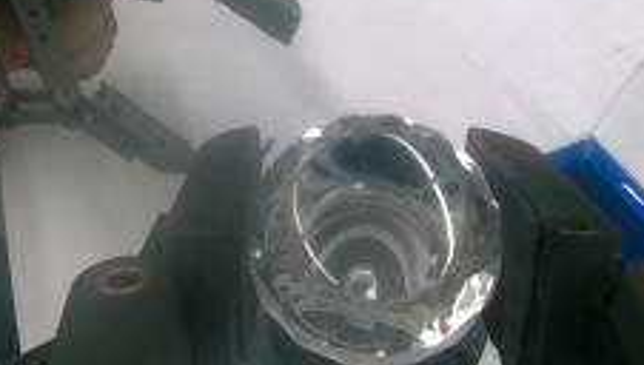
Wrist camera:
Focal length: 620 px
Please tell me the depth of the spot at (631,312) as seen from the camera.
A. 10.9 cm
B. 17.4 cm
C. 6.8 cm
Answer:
C
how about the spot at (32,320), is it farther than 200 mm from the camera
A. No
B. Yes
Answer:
B
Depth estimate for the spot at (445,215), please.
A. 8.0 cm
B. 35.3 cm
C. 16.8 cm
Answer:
A
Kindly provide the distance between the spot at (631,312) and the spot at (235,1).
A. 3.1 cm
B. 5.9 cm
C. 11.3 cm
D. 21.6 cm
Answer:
D
